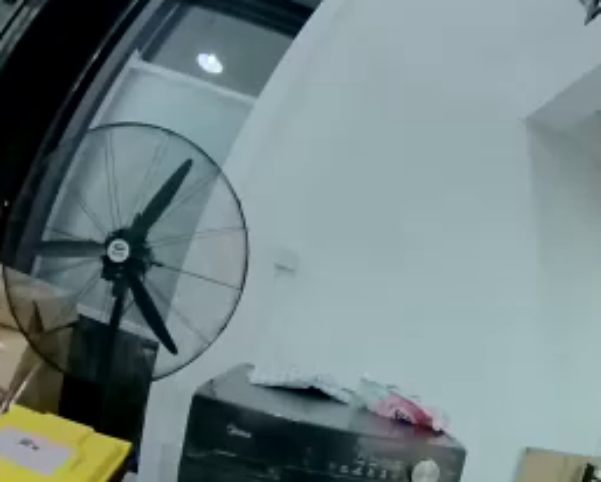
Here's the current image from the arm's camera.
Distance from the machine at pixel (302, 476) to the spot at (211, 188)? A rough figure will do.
0.9 m.
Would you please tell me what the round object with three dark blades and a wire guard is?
A black fan
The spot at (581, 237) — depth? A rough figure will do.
1.5 m.
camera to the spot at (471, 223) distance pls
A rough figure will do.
1.5 m.
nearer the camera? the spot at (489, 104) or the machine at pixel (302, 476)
The machine at pixel (302, 476).
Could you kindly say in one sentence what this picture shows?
The picture shows a tilted view of a room with a large black fan, a black appliance with items on top, and a bright yellow object near a white wall.
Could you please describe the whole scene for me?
A large black fan with a round wire guard stands on the left, in front of a window or glass panel with a dark frame. Beside it, a black Midea appliance with a control dial has some crumpled packaging or cloth lying on top, against a plain white wall. A bright yellow object with a pale label is in the lower left corner, and part of a brown cardboard-like item shows at the lower right.
